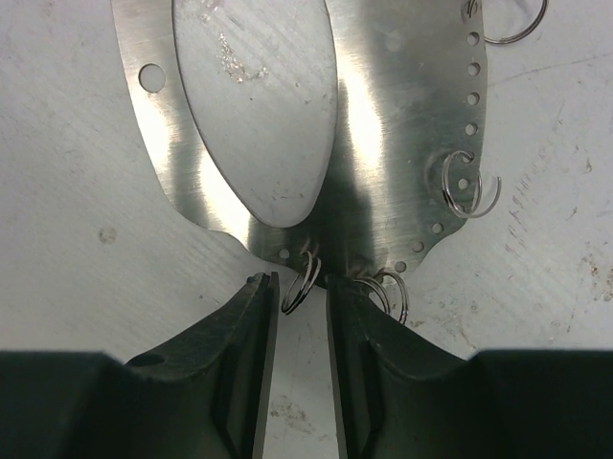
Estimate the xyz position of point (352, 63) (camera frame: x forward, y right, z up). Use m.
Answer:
(0.139, 0.016, 0.056)

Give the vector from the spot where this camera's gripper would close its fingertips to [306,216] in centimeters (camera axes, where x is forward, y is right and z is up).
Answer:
(0.1, 0.2, 2.3)

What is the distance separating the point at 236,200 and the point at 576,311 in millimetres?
139

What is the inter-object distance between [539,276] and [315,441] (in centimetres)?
11.2

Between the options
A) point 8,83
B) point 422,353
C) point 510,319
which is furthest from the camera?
point 510,319

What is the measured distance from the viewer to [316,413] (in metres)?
0.17

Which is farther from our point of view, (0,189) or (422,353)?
(0,189)

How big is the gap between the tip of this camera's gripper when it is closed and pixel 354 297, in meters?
0.04

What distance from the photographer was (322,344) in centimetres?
16.3

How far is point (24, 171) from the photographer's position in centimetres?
14.6

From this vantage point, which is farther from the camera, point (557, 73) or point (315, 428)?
point (315, 428)

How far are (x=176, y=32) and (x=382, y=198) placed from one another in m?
0.09

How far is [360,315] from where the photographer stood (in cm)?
9.9

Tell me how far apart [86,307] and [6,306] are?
31mm

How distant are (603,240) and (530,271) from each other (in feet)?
0.10

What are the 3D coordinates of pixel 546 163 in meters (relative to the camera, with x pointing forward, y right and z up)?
(0.148, 0.086, 0.024)

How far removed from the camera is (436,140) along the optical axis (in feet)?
0.47

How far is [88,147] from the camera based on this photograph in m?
0.14

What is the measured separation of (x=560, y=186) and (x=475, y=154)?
3.5cm

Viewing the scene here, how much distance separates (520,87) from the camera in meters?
0.14

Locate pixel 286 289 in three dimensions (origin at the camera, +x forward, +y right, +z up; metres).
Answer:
(0.157, -0.007, -0.023)

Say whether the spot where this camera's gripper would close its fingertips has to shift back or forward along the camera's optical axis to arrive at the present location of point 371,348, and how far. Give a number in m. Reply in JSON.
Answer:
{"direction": "back", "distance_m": 0.072}

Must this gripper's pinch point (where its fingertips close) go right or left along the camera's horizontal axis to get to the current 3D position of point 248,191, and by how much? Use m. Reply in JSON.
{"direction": "left", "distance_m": 0.019}

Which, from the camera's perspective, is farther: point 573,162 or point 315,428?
point 315,428

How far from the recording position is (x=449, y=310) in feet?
0.53

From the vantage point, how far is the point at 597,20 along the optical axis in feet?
0.45

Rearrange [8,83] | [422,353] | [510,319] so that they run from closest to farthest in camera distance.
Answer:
[422,353], [8,83], [510,319]
